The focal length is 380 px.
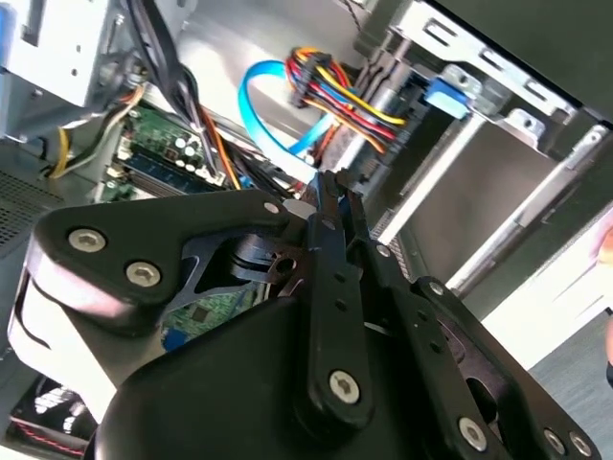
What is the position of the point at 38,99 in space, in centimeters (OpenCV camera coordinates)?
(-13.6, -6.5, 19.0)

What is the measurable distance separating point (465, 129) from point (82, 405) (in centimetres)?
36.6

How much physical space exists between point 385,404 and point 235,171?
0.752ft

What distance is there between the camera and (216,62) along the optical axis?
0.995ft

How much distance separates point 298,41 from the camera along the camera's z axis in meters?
0.29

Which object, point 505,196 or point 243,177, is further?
point 243,177

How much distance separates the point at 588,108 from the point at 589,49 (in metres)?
0.02

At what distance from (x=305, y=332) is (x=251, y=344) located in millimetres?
11

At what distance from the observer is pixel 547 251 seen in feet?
0.57

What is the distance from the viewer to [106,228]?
0.08m

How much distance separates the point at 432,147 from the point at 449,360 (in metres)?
0.12

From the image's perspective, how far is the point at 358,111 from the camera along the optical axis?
0.16 m

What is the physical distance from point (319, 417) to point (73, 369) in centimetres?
4.6

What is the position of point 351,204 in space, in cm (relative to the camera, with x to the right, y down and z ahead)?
(1.8, -0.9, 14.5)

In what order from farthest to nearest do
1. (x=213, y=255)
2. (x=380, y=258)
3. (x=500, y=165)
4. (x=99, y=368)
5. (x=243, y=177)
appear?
(x=243, y=177) → (x=500, y=165) → (x=380, y=258) → (x=213, y=255) → (x=99, y=368)

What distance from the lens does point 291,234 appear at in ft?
0.38

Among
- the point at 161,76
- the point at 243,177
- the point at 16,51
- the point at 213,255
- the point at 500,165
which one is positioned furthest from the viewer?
the point at 243,177

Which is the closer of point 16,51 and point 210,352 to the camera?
point 210,352

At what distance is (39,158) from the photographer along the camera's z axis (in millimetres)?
342

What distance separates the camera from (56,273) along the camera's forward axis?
0.07 metres

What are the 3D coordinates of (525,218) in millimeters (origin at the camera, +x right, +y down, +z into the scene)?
(101, -4, 173)

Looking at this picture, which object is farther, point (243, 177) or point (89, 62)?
point (243, 177)

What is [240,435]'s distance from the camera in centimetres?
5.7
